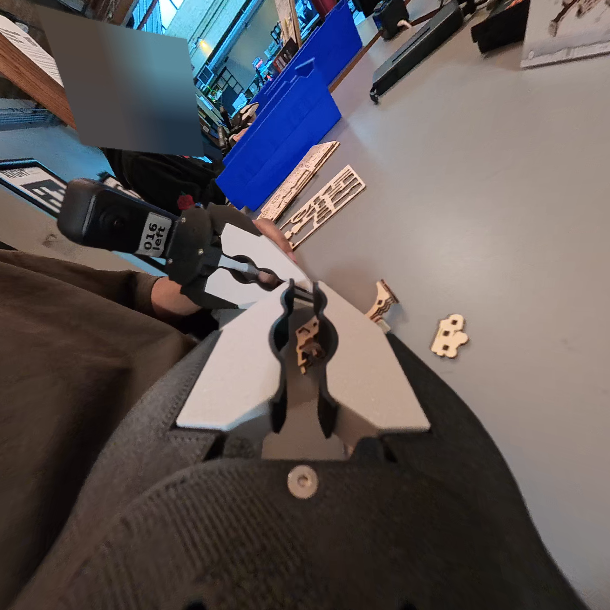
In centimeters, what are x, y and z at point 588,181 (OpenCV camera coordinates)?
(15.7, -6.9, 14.2)

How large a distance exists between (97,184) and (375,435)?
219 mm

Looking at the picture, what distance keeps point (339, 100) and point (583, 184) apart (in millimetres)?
606

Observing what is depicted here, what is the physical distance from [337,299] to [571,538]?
11.6 cm

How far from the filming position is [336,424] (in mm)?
73

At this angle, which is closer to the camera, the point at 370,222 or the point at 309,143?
the point at 370,222

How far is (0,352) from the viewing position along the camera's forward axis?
0.711 feet

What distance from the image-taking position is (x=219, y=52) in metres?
4.680

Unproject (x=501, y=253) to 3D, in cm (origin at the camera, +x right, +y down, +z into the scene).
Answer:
(11.9, -3.1, 15.5)

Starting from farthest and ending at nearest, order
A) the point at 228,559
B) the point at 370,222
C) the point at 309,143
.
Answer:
the point at 309,143
the point at 370,222
the point at 228,559

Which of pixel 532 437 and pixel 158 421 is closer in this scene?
pixel 158 421

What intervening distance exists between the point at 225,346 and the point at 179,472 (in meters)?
0.040

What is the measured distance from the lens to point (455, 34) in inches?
13.83

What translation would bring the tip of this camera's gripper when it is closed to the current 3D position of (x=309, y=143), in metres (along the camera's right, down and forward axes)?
(0.009, -0.319, 0.375)

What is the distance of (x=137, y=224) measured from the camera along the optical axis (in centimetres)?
20.5

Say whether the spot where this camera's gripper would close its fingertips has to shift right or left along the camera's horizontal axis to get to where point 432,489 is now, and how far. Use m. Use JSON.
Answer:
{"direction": "right", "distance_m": 0.024}

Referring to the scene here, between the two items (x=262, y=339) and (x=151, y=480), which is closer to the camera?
(x=151, y=480)

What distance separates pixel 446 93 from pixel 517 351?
316mm

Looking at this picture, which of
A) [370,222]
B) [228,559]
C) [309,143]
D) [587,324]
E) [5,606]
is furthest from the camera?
[309,143]

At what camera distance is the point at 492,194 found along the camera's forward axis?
0.590 feet

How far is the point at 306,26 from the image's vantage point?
3653 millimetres

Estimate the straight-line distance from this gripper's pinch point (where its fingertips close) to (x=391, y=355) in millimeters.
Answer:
80

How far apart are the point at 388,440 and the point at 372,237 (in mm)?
216

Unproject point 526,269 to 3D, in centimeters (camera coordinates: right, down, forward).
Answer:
(12.2, -1.9, 14.1)

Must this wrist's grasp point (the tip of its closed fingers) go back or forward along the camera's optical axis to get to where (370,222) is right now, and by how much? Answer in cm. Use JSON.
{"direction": "forward", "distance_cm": 11.1}

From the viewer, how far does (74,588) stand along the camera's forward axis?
0.125ft

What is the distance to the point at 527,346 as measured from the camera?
0.123 m
